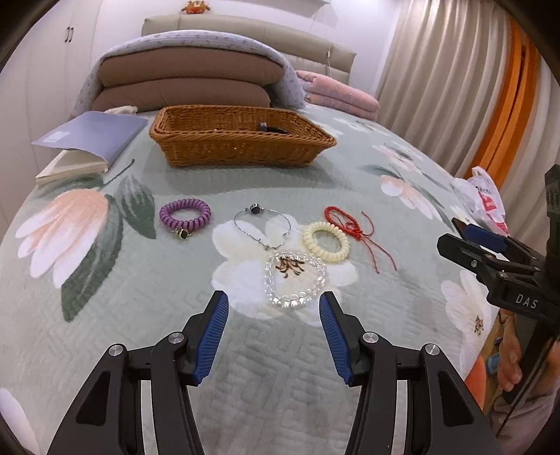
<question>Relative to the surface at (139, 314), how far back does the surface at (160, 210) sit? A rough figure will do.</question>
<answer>The distance from the camera to the surface at (160, 210) minus the distance to the surface at (139, 314) comes out to 0.08 m.</answer>
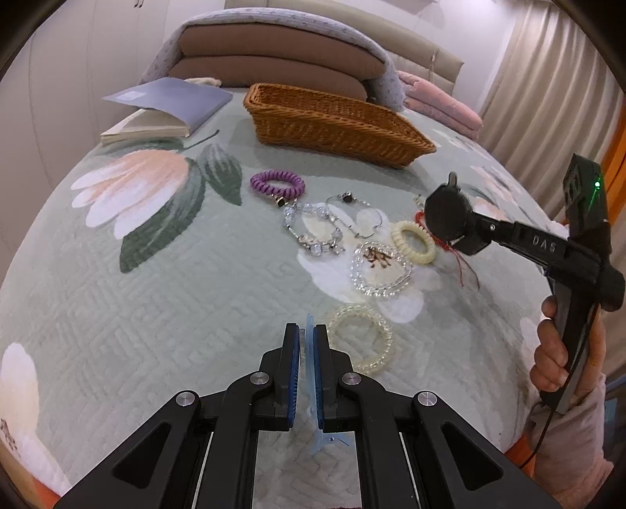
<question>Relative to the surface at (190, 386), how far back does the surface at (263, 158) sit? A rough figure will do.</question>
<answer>The distance from the camera to the surface at (263, 158) minus the distance to the surface at (190, 386) comes out to 0.16 m.</answer>
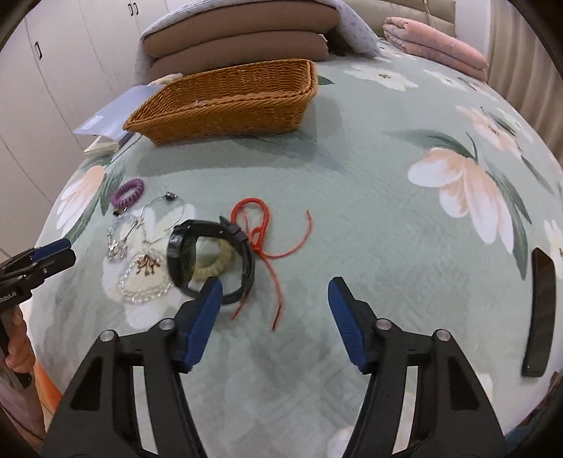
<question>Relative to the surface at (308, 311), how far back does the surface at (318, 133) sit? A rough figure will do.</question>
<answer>The distance from the camera to the surface at (318, 133) minus the distance to the surface at (308, 311) comes out to 0.12 m.</answer>
